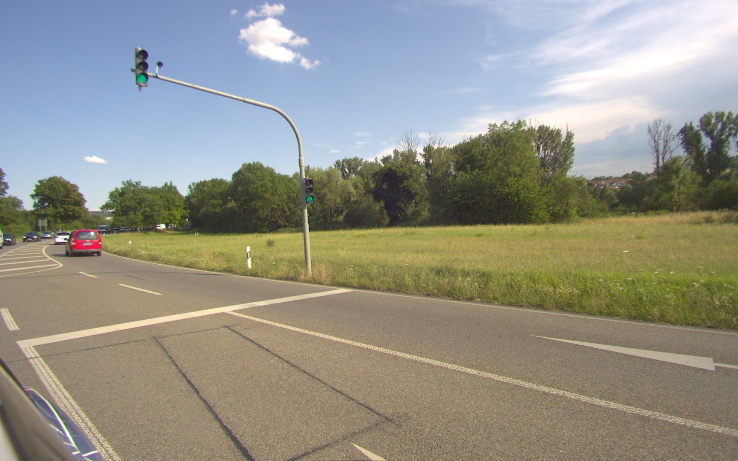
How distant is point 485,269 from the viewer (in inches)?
399

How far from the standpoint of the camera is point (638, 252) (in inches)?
444

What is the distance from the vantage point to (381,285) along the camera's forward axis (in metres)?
10.1

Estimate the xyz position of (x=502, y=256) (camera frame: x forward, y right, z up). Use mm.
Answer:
(12252, 4462, -859)

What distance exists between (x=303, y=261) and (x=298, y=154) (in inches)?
164

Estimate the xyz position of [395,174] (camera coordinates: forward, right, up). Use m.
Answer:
(67.96, 5.70, 9.34)

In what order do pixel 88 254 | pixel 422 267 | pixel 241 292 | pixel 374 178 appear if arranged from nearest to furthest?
pixel 241 292 → pixel 422 267 → pixel 88 254 → pixel 374 178

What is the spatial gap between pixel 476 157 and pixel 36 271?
49.8 metres

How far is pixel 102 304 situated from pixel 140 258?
1796cm

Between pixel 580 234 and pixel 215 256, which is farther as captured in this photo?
pixel 215 256

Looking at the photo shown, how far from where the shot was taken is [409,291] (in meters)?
9.50

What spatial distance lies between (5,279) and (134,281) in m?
5.08

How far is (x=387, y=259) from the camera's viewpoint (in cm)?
1337

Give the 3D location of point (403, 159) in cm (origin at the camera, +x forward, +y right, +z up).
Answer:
(7845, 818, 1390)

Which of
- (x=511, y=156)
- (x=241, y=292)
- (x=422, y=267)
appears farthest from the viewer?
(x=511, y=156)

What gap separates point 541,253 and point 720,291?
556 cm

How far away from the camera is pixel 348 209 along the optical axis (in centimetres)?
6970

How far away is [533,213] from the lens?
46.0 metres

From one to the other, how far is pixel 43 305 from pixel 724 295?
42.1ft

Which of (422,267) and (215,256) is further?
(215,256)

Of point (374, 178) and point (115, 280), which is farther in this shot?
point (374, 178)

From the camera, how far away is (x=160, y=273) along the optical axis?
15.5m

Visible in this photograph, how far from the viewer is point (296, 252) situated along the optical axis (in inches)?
708
